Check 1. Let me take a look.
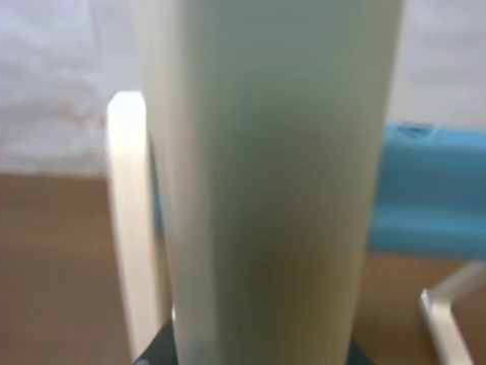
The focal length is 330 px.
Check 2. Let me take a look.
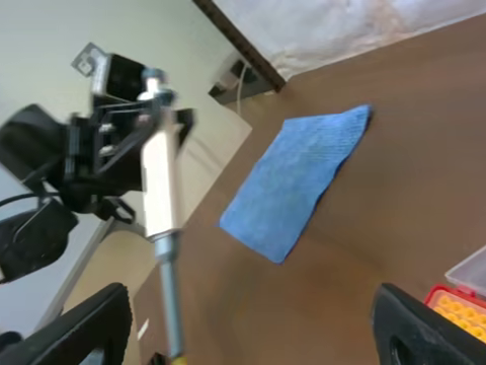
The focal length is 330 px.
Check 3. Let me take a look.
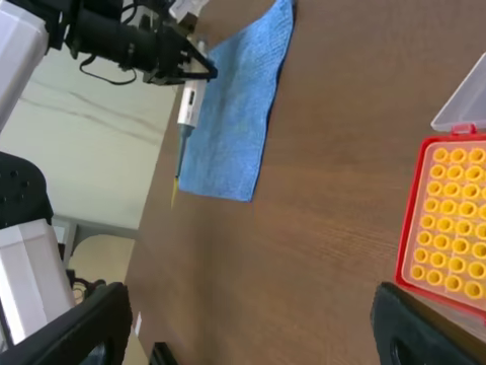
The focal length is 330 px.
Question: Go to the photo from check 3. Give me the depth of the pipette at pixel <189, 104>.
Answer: The depth is 543 mm.

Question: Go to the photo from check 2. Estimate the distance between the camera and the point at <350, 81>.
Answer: 699 mm from the camera.

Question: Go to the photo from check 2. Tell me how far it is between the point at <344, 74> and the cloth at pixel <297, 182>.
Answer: Approximately 305 mm.

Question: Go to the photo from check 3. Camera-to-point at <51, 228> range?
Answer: Close to 359 mm.

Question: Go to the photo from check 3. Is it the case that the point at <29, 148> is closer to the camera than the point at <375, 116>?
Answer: no

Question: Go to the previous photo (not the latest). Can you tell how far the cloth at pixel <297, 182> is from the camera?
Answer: Approximately 611 mm.

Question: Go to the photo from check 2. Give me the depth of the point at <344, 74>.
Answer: Roughly 743 mm.

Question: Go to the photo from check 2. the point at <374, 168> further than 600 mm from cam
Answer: no

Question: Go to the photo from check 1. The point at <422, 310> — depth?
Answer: That's 382 mm.

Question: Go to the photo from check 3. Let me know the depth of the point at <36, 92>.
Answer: Estimated at 1415 mm.

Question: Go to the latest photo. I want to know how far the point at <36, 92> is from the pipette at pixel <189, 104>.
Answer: 1201 mm or so.

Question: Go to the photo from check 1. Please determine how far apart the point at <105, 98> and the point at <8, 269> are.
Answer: Around 252 mm.

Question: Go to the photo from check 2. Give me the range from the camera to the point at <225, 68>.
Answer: Estimated at 1823 mm.

